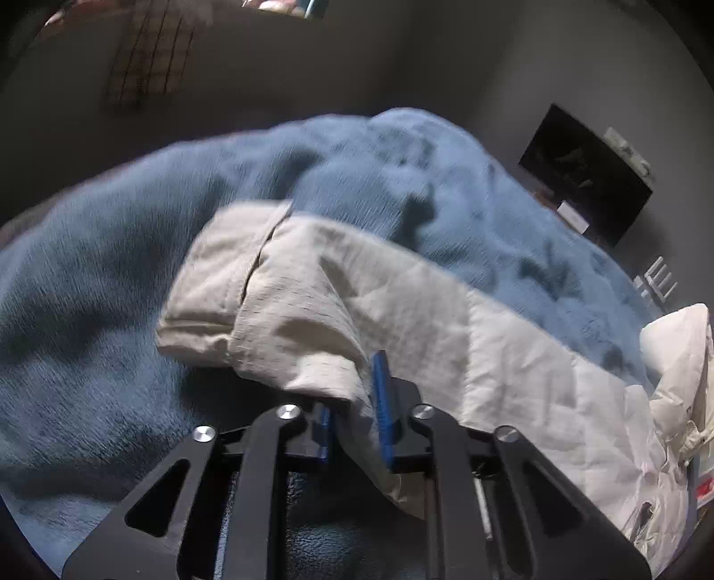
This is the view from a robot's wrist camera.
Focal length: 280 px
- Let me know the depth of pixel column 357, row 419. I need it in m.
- 0.090 meters
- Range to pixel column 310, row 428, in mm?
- 75 millimeters
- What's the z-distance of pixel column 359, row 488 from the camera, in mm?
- 108 millimeters
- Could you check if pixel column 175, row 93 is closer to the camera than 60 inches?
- yes
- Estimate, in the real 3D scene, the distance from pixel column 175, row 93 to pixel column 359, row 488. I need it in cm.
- 130.5 centimeters
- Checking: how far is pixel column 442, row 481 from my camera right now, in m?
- 0.050 meters
